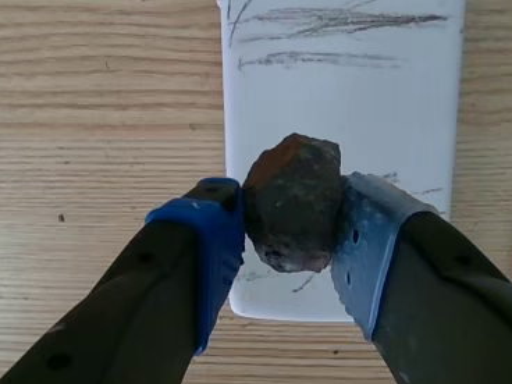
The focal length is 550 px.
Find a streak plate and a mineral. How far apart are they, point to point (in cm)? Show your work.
Streak plate: at (345, 92), depth ≈ 14.3 cm
Mineral: at (292, 202), depth ≈ 12.5 cm
Gap in the image plane ≈ 3.3 cm
Depth gap = 14.3 - 12.5 = 1.8 cm
Total distance = sqrt(gap in the image plane^2 + depth gap^2) = sqrt(3.3^2 + 1.8^2) = 3.8 cm
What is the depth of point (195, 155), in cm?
16.4
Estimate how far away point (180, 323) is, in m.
0.108
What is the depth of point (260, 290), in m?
0.160
